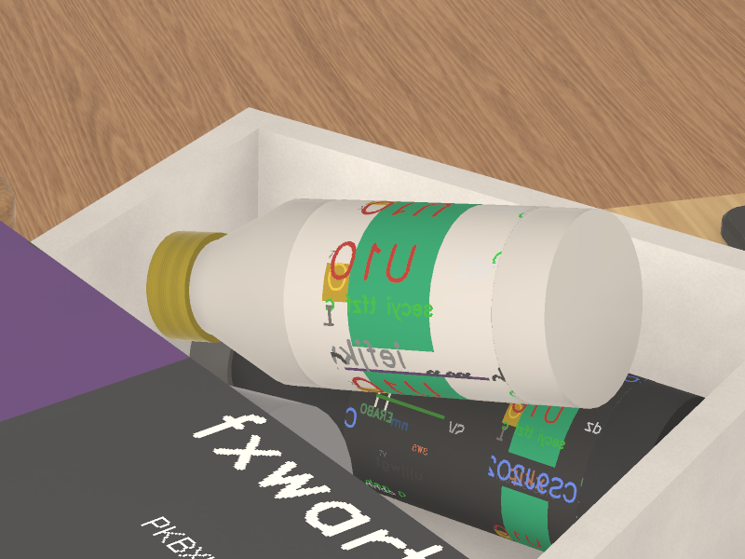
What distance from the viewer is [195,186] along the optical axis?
0.836 meters

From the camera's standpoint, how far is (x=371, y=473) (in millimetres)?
794

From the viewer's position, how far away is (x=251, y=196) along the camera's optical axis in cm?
86.5

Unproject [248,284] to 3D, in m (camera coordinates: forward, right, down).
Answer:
(0.755, -0.032, 0.001)

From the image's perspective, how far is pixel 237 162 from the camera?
85.3 cm

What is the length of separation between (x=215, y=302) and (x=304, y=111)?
2348mm

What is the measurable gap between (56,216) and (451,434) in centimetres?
213.0

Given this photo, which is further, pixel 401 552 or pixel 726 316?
pixel 726 316

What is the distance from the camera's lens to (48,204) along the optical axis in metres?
2.898

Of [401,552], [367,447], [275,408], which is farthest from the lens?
[367,447]

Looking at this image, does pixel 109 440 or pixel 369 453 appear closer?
pixel 109 440

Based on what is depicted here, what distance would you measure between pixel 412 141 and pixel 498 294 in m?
2.342

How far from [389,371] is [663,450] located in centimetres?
7.8

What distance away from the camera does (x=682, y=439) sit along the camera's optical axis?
708mm

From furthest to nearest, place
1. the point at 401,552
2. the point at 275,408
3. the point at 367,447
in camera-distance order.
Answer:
the point at 367,447, the point at 275,408, the point at 401,552

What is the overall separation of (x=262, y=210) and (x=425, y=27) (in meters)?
2.465

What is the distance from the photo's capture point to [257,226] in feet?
2.506

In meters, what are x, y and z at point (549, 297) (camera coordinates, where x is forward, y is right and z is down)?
(0.708, 0.043, 0.004)

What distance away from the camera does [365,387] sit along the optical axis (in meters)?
0.754

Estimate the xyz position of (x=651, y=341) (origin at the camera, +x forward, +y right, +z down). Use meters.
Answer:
(0.812, 0.078, 0.017)

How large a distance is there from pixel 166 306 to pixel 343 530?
0.385m

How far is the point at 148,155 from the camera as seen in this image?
300.4 cm
